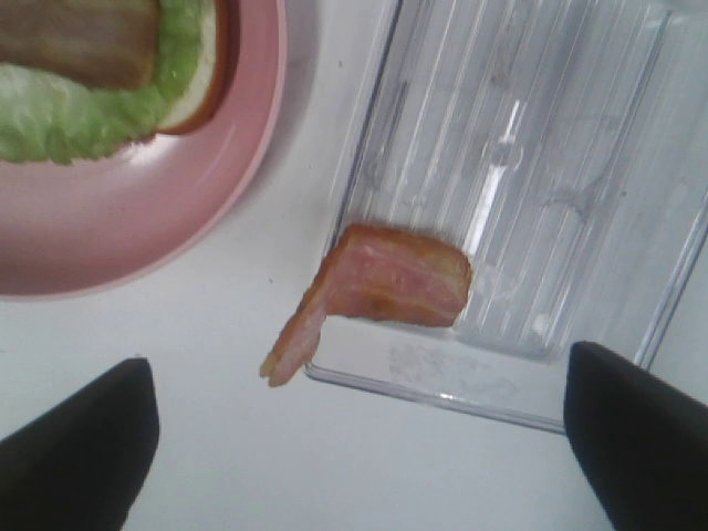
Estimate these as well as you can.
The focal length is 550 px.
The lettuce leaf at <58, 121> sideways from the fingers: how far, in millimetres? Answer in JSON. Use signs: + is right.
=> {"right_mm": -105}
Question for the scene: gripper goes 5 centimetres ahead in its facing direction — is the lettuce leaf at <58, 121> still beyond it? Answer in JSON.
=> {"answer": true}
